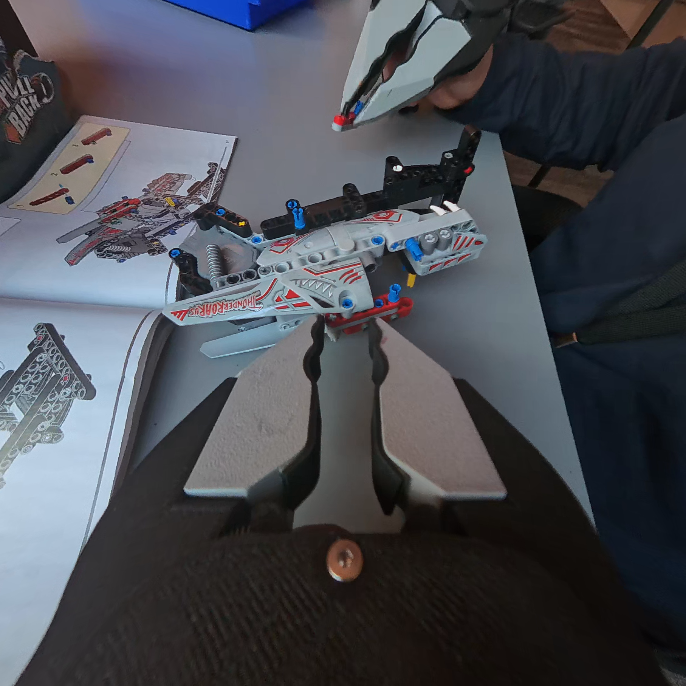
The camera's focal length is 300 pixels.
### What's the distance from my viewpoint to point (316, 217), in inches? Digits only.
6

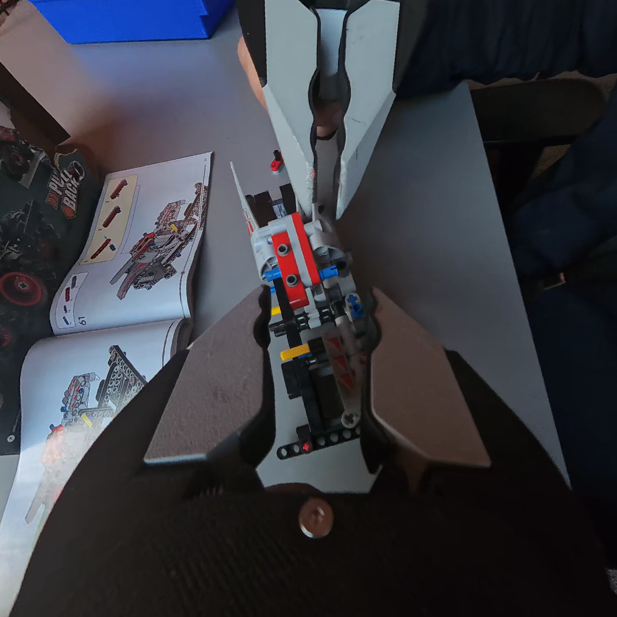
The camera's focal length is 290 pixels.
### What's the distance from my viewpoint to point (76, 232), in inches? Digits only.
11

